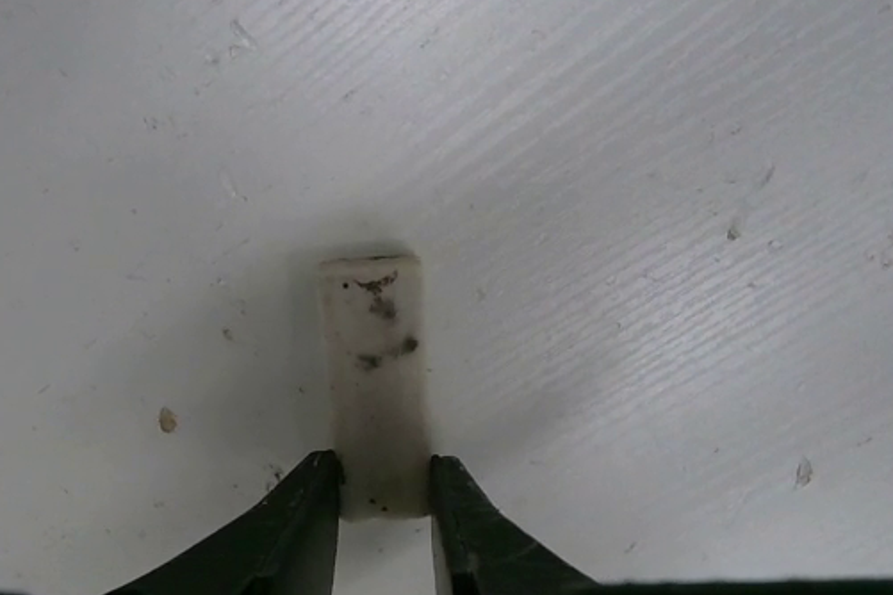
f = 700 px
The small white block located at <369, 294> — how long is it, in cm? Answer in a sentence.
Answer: Physically, the small white block located at <369, 294> is about 5.3 centimetres in length.
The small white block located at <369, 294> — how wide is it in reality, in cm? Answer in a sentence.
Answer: Side to side, the width of the small white block located at <369, 294> is about 1.8 centimetres.
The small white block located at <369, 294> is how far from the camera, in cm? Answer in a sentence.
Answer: The small white block located at <369, 294> appears at a camera distance of 13.0 centimetres.
